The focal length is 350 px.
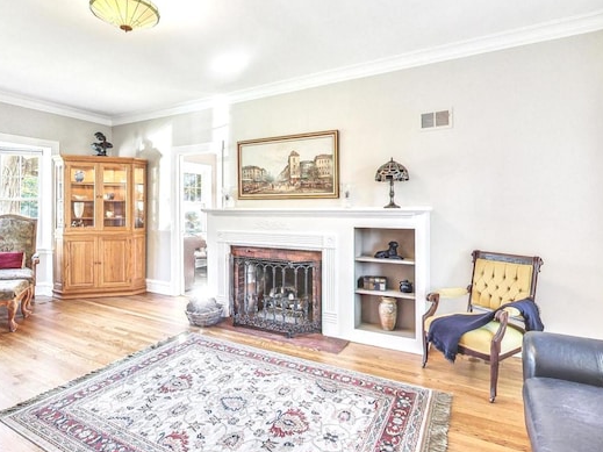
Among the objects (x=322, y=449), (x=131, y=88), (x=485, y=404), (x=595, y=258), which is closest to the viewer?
(x=322, y=449)

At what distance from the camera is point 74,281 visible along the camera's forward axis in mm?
4811

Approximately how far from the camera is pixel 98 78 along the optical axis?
3882 mm

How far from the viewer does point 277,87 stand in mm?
4104

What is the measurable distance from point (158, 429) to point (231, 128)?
3.50 m

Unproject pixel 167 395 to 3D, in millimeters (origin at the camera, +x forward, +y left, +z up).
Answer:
(2378, 934, -1176)

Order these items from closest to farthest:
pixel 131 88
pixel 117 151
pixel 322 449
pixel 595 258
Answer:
pixel 322 449, pixel 595 258, pixel 131 88, pixel 117 151

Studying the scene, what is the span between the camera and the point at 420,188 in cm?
349

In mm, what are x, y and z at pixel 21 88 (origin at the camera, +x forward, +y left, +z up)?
(4210, 3592, 1758)

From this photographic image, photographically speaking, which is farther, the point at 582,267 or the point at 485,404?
the point at 582,267

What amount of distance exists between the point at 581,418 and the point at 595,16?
299 centimetres

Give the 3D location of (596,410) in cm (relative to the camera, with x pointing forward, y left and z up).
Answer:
(151, -120, -75)

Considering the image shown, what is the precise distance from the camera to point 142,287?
5.28 meters

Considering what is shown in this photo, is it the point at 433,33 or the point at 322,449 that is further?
the point at 433,33

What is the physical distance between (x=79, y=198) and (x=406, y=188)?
454 cm

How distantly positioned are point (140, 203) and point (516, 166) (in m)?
4.86

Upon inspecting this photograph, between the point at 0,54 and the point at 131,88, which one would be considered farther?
the point at 131,88

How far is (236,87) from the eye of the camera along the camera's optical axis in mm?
4217

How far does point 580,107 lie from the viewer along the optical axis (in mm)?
2924

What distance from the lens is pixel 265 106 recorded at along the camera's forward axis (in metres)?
4.23

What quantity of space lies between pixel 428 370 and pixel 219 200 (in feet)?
10.1

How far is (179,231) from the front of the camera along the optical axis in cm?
508

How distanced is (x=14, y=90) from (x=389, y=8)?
15.3 ft
